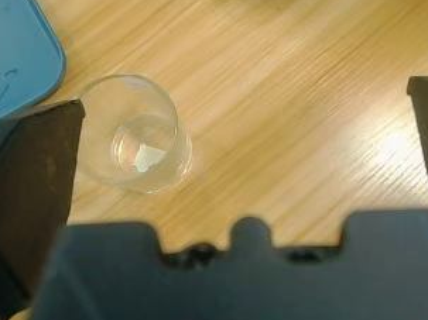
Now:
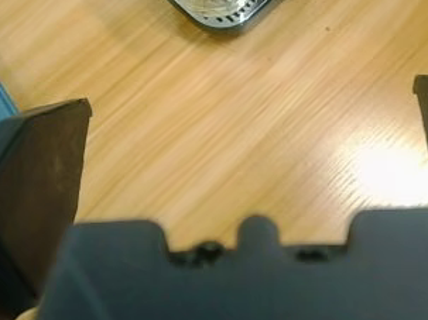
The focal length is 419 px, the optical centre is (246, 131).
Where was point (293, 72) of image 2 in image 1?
[299, 20]
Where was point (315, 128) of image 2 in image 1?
[315, 70]
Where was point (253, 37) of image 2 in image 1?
out of view
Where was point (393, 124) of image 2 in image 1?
[388, 70]
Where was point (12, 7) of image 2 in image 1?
out of view
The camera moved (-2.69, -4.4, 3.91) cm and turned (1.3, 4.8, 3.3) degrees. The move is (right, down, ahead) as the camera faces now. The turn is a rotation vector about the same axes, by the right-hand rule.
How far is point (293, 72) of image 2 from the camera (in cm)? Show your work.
Match in image 1: (299, 20)
Lens distortion: small
With the camera's turn undone = (299, 20) rotated by (-1.3, -4.8, -3.3) degrees = (257, 29)
Parallax in y = 29 - 72 = -43 px
Pixels from centre = 29 - 131 = -102 px
Depth = (focal length * move down - pixels from centre * move ahead) / parallax = (419 * (-4.4) - (-102) * 3.91) / (-43) = (-1843.6 - (-398.82)) / (-43) = -1444.78 / (-43) = 33.6 cm
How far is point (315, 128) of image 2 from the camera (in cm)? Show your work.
Match in image 1: (315, 70)
Lens distortion: small
With the camera's turn undone = (315, 70) rotated by (-1.3, -4.8, -3.3) degrees = (276, 77)
Parallax in y = 77 - 128 = -51 px
Pixels from centre = 77 - 131 = -54 px
Depth = (focal length * move down - pixels from centre * move ahead) / parallax = (419 * (-4.4) - (-54) * 3.91) / (-51) = (-1843.6 - (-211.14)) / (-51) = -1632.46 / (-51) = 32.0 cm
